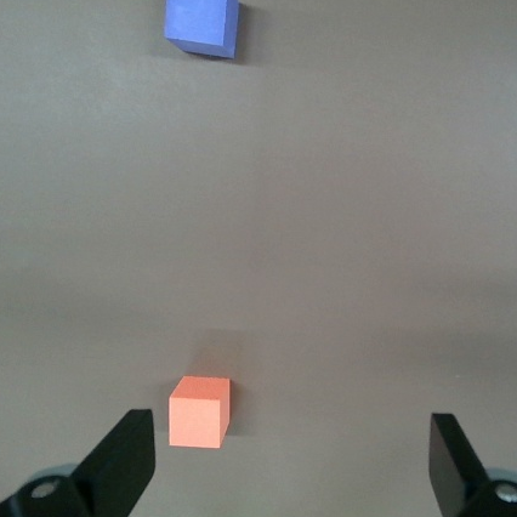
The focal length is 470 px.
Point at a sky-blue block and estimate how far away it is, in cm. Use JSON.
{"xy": [200, 11], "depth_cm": 46.5}
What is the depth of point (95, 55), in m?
0.528
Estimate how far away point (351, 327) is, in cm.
59.5
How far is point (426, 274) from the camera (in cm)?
58.4
